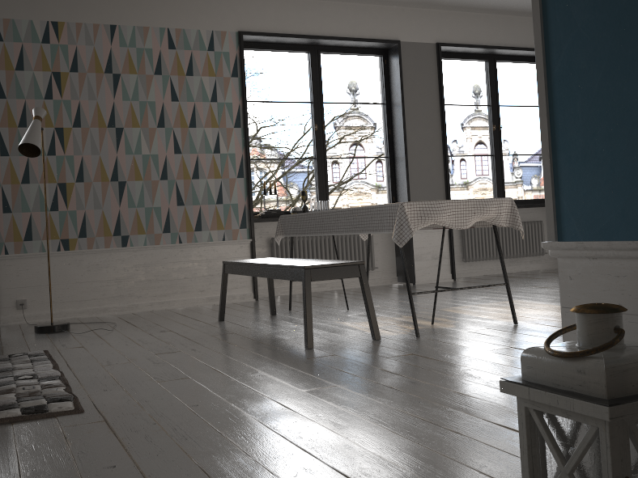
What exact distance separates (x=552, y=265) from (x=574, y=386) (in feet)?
25.8

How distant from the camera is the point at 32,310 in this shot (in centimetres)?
608

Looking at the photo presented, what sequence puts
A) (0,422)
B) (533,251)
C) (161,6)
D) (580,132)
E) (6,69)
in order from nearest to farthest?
(580,132)
(0,422)
(6,69)
(161,6)
(533,251)

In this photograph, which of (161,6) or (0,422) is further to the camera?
(161,6)

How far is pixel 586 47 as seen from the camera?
171 centimetres

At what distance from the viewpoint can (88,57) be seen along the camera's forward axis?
6.30 metres

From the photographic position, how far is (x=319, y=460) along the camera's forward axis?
6.82 feet

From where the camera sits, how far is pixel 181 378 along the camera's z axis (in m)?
3.35

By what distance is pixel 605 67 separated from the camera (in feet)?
5.47

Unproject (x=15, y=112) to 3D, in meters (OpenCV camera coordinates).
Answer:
(-2.60, -1.08, 6.04)

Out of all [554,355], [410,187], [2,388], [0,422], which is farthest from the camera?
[410,187]

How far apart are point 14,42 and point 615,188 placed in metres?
5.70

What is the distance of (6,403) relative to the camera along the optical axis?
2.89 meters

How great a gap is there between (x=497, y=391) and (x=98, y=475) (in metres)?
1.51

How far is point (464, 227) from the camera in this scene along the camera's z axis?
4.34 m

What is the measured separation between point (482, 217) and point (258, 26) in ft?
11.9

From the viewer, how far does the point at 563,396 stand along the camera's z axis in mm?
1373

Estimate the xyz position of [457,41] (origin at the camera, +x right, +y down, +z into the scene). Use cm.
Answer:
(155, -221, 800)

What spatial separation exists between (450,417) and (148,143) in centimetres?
477

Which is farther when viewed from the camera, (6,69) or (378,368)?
(6,69)

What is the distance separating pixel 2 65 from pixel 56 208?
1.30 metres

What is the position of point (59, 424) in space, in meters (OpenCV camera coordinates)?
(-0.96, 0.68, 2.64)

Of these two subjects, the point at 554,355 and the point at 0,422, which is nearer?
the point at 554,355
